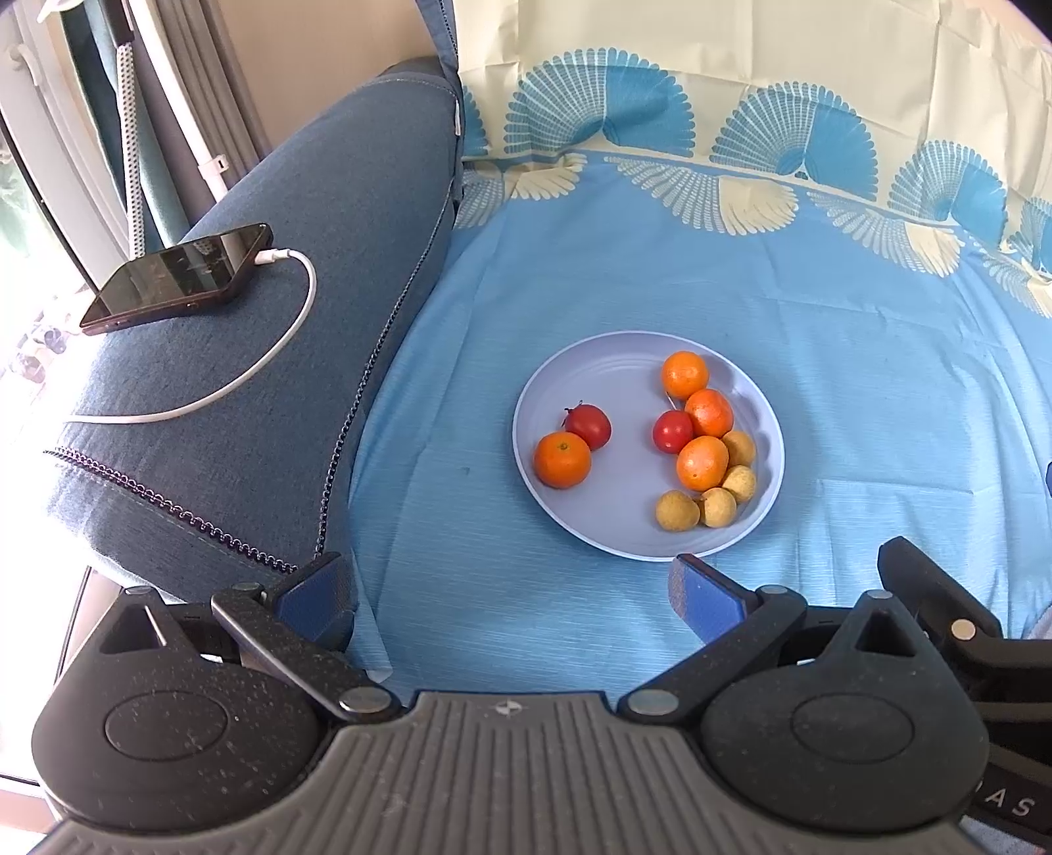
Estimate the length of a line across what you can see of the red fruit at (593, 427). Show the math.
Real size ≈ 3.5 cm
Opposite edges: (568, 409), (609, 439)
Size in pixels = √((609 − 568)² + (439 − 409)²) = 51 px
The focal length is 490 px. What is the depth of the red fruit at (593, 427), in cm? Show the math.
Depth = focal length × real size ÷ size in pixels = 490 × 3.5 ÷ 51 = 33.6 cm
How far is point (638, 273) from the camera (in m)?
0.456
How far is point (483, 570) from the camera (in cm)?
30.8
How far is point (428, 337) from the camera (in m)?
0.419
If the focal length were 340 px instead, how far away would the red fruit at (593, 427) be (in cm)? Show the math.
Depth = focal length × real size ÷ size in pixels = 340 × 3.5 ÷ 51 = 23.3 cm
